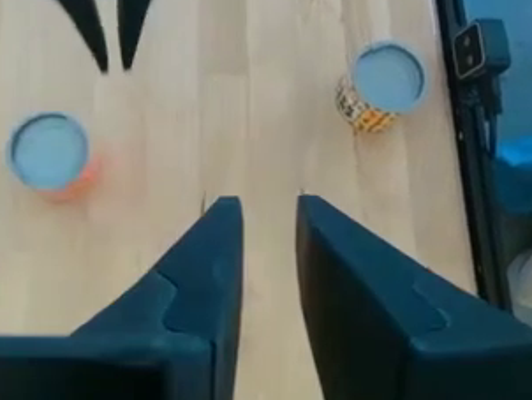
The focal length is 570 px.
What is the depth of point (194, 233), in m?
0.088
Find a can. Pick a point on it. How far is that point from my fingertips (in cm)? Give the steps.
Where the fingertips would meet: at (263, 222), depth: about 11.0 cm
Can: at (379, 92), depth: about 48.4 cm
Forward = object depth - fingertip depth = 48.4 - 11.0 = 37.4 cm
Right of the fingertips: about 13.3 cm
Down from the fingertips: about -4.5 cm
Straight-line distance = sqrt(forward^2 + right^2 + down^2) = sqrt(37.4^2 + 13.3^2 + (-4.5)^2) = 39.9 cm
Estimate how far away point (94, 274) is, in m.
0.479
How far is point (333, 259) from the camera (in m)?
0.079
